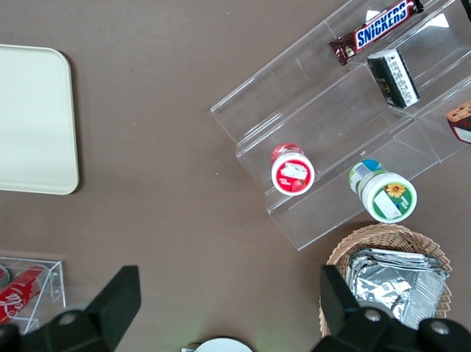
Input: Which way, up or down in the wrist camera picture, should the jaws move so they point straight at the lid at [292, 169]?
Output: Up
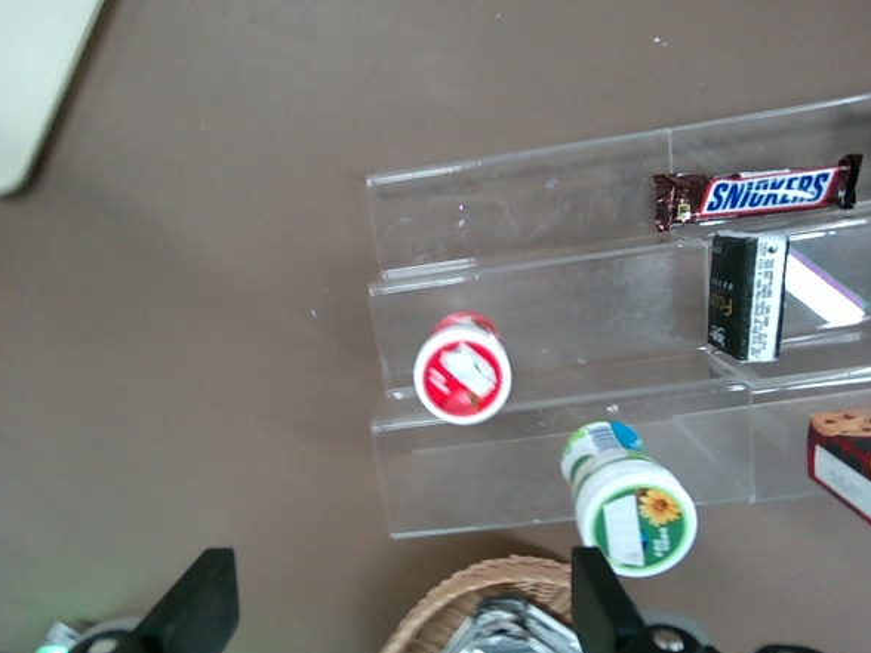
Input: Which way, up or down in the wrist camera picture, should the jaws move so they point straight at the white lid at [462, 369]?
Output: Up
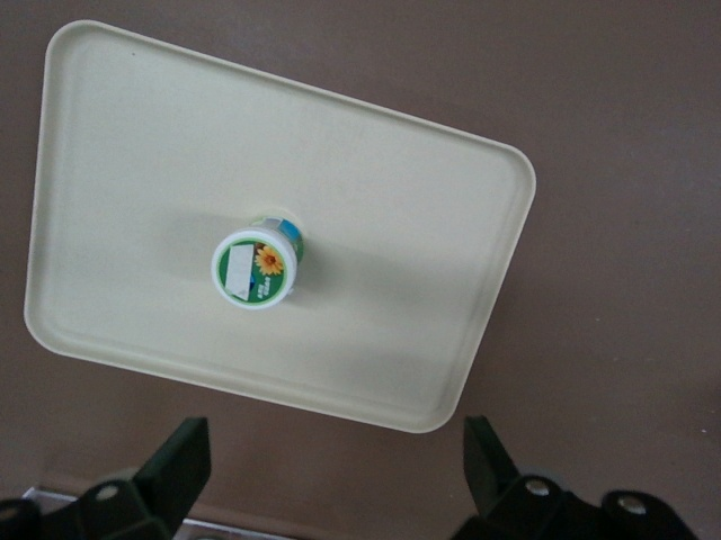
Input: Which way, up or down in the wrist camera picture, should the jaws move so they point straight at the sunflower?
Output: Up
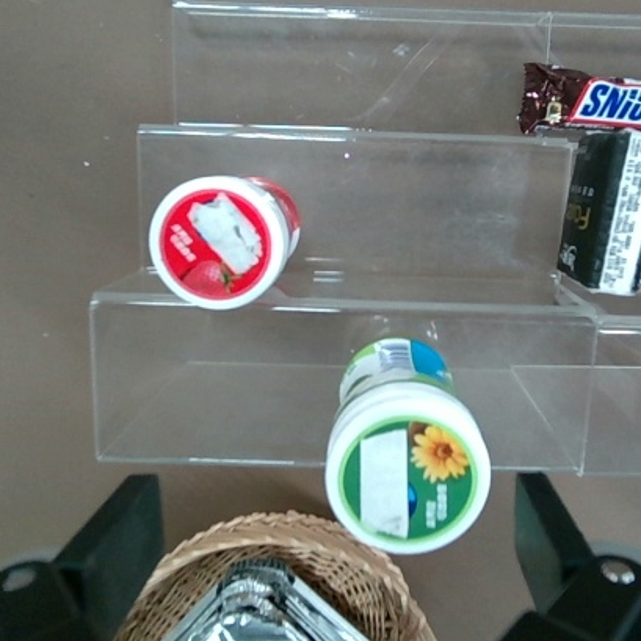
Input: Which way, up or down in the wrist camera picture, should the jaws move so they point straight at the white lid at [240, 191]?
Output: Up
